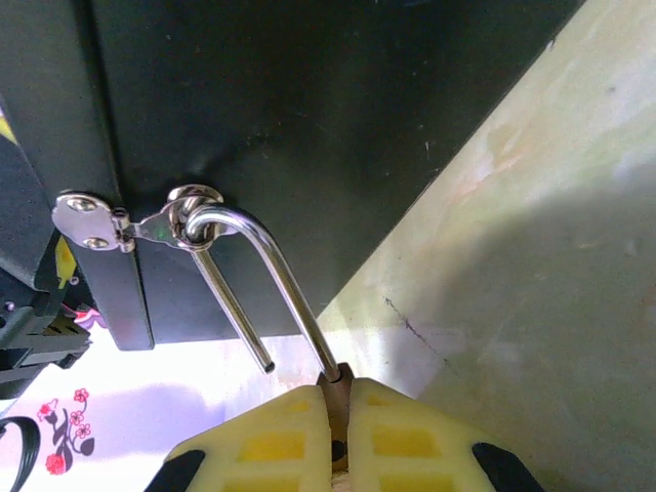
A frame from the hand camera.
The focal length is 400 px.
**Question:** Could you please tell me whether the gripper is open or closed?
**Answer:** The gripper is closed on something held between its yellow fingers.

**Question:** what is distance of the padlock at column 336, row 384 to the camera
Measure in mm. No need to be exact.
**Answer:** 88 mm

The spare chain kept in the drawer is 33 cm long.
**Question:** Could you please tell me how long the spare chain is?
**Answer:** 33 cm

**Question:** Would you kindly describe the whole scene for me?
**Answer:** A dark metal box with a shiny hasp fills much of the upper part of the view, and an open padlock's shackle hangs through the hasp. Yellow gripper fingers reach in from the bottom edge and hold the lock's body. A pale marbled surface lies to the right, and a red floral design appears at the lower left.

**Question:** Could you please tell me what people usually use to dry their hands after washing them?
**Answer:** A towel

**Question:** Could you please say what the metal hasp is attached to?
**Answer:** The hasp is on the dark metal box.

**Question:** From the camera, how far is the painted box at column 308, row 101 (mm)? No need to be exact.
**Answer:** 71 mm

